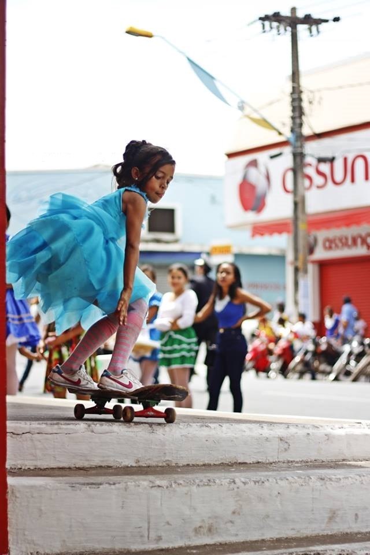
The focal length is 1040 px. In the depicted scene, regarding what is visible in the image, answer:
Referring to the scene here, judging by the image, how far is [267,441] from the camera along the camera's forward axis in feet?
17.3

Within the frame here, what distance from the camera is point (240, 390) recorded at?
32.8 ft

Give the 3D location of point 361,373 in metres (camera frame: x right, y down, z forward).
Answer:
(3.37, 1.82, 19.89)

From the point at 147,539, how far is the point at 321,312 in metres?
25.0

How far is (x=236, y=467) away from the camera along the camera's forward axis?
16.8 feet

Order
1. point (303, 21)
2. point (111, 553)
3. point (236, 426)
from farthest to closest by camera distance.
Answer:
point (303, 21), point (236, 426), point (111, 553)

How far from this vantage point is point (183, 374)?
33.1ft

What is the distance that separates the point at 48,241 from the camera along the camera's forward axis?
539cm

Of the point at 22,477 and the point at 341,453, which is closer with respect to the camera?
the point at 22,477

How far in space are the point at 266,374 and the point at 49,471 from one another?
18962 mm

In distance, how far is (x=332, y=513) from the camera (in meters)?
4.89

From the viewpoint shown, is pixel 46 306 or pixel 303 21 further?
pixel 303 21

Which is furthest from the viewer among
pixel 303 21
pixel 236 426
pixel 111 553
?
pixel 303 21

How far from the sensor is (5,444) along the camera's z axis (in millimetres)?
4156

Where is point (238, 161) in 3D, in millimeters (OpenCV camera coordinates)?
(1513, -3279, 29516)

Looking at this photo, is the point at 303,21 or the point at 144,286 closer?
the point at 144,286

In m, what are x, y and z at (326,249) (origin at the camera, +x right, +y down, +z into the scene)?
(3.89, -0.77, 28.62)

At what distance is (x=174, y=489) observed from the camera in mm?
4488

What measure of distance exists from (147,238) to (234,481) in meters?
38.6

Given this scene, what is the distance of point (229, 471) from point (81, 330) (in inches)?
164

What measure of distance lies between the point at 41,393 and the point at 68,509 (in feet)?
38.5

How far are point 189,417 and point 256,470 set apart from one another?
1.13 m

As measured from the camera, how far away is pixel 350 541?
15.5 feet
